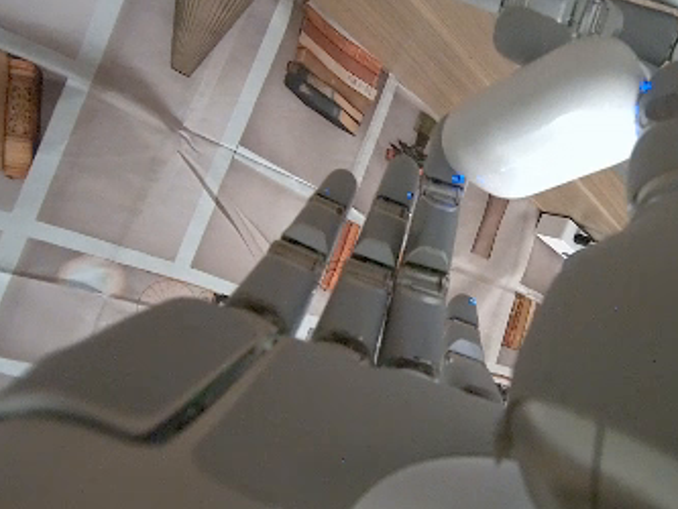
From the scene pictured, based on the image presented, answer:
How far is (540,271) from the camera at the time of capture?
0.869 meters

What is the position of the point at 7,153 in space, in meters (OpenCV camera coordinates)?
(-0.303, -0.088, 0.527)

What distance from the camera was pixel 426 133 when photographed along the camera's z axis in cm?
70.7

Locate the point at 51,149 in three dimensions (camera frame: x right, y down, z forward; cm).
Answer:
(-27.3, -9.6, 54.0)

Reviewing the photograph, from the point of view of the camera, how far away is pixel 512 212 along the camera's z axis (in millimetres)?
813

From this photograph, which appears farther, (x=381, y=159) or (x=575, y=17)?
(x=381, y=159)

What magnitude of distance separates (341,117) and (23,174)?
34.0 centimetres

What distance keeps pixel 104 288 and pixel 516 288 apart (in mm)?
653

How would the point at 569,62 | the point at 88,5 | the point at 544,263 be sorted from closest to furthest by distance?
the point at 569,62 < the point at 88,5 < the point at 544,263

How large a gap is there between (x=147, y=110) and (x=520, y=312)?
2.241 ft

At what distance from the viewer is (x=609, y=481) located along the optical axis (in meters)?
0.039

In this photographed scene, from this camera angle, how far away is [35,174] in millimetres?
536

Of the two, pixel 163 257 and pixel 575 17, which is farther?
pixel 163 257

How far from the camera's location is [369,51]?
639 millimetres

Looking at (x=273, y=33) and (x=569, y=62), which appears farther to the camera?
(x=273, y=33)

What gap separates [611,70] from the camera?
10.9cm

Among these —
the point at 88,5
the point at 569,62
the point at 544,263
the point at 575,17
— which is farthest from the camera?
the point at 544,263

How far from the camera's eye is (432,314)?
0.422ft

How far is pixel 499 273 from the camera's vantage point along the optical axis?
0.815 m

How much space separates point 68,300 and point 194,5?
0.326m

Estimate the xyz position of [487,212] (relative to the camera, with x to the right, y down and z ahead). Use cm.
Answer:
(27.0, -7.0, 78.3)

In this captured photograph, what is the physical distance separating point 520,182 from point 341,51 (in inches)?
21.46

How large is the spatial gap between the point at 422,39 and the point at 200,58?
25.7 centimetres
